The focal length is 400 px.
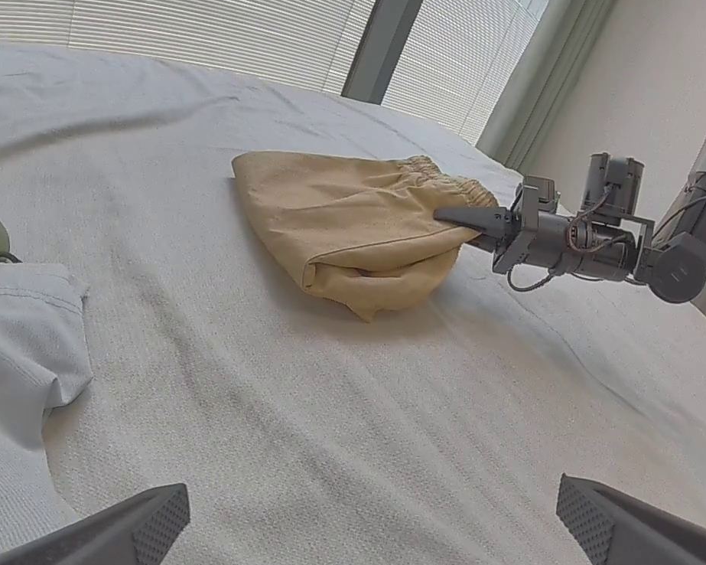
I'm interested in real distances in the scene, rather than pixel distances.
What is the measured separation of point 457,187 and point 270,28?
43.19 inches

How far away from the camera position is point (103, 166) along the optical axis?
371 mm

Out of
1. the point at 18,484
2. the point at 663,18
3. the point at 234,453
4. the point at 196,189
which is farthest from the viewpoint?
the point at 663,18

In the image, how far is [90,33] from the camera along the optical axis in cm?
85.6

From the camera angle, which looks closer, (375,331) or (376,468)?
(376,468)

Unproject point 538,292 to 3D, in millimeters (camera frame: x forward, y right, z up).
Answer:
(505, 251, -13)

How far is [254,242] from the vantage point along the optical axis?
36.2 centimetres

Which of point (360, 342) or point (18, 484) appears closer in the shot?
point (18, 484)

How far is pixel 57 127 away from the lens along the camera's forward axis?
392mm

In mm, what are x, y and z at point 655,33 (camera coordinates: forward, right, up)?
(1422, 1450, 1218)

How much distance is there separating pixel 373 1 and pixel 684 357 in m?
1.448

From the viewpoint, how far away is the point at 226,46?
1104 mm

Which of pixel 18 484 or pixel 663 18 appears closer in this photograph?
pixel 18 484

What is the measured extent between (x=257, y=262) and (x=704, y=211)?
43.2cm

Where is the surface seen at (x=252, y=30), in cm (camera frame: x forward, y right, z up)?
(111.6, -32.4, 79.9)

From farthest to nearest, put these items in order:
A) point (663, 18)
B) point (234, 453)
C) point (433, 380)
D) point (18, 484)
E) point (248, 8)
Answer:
point (663, 18), point (248, 8), point (433, 380), point (234, 453), point (18, 484)

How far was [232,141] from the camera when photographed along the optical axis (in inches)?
21.64

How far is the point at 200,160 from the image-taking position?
0.461 m

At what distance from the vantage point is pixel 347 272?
1.032ft

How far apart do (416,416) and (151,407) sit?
171mm

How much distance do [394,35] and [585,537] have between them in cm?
152.1

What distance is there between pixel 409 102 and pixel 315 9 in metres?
0.553

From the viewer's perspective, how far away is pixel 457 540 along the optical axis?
0.196 metres
